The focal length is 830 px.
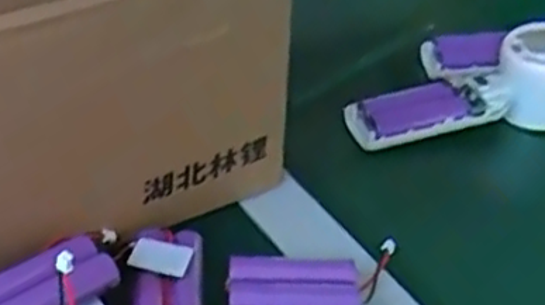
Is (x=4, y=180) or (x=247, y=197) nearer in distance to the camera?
(x=4, y=180)

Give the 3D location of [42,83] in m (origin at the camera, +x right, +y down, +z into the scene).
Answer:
(-0.101, -0.030, 0.357)

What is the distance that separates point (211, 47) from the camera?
404 mm

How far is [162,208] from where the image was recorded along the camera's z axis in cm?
45.1

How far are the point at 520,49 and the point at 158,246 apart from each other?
29.3cm

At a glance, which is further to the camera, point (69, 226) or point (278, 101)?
point (278, 101)

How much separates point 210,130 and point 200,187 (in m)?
0.039

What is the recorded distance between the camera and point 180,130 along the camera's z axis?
0.424 meters

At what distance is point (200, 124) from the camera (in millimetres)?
431

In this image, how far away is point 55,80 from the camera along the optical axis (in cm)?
36.0

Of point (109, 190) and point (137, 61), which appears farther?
point (109, 190)

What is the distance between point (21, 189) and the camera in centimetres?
39.1

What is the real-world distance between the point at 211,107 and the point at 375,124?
0.500 feet

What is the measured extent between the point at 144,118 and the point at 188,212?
0.264ft

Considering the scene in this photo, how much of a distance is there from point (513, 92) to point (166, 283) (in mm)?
282

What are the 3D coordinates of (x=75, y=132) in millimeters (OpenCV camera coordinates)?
(-93, -9, 387)

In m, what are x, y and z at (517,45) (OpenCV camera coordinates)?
(0.167, -0.073, 0.575)

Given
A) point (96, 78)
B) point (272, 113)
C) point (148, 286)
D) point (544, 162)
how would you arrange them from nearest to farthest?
1. point (96, 78)
2. point (148, 286)
3. point (272, 113)
4. point (544, 162)

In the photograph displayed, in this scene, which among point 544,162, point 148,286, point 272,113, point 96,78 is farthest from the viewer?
point 544,162

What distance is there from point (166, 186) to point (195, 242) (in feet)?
0.111

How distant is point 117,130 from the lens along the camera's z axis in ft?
1.315

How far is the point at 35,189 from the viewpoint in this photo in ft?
1.296

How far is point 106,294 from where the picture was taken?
40.0cm
